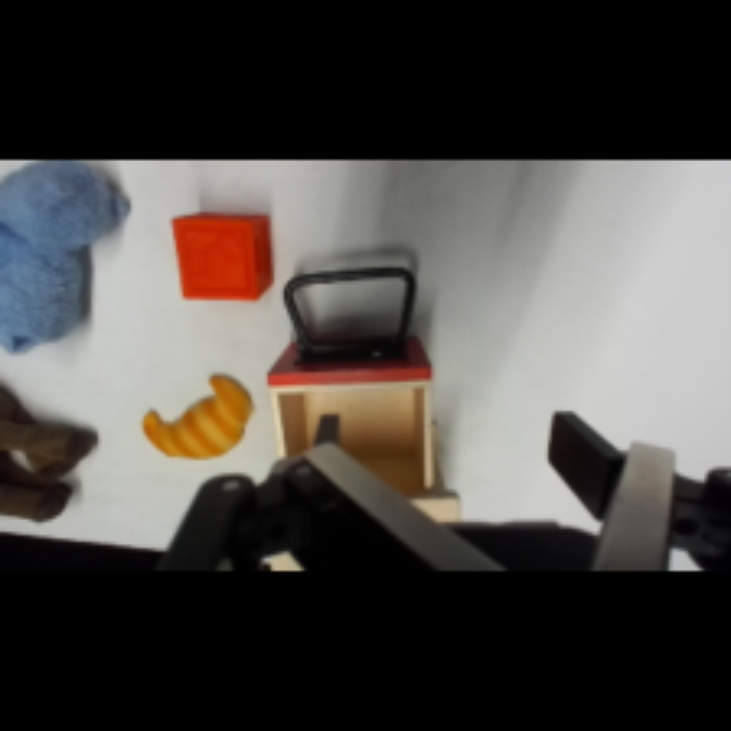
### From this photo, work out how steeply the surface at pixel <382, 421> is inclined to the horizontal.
Roughly 2°.

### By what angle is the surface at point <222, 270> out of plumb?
Roughly 87°.

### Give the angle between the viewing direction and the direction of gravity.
Roughly 23°.

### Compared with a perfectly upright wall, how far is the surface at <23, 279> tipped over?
Roughly 55°.

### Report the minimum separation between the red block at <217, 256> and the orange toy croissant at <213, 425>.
Roughly 0.091 meters.

